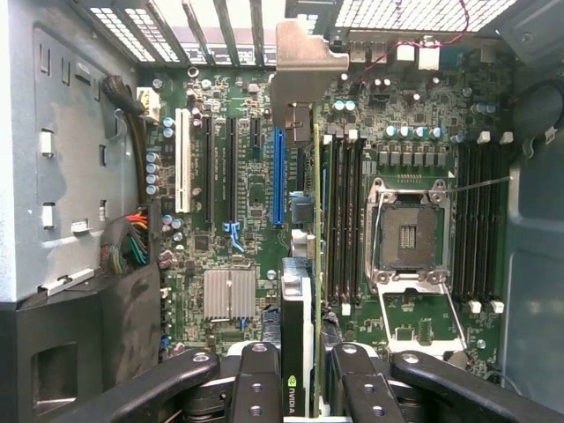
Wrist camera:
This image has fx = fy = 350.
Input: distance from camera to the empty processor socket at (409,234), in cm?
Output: 30.9 centimeters
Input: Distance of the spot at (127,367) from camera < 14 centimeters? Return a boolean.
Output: False
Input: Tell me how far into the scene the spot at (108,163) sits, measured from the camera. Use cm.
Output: 25.1 centimeters
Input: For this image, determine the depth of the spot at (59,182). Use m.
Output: 0.192 meters
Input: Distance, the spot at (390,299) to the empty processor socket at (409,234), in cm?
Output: 6.1 centimeters
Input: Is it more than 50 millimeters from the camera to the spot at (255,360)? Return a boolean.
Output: True
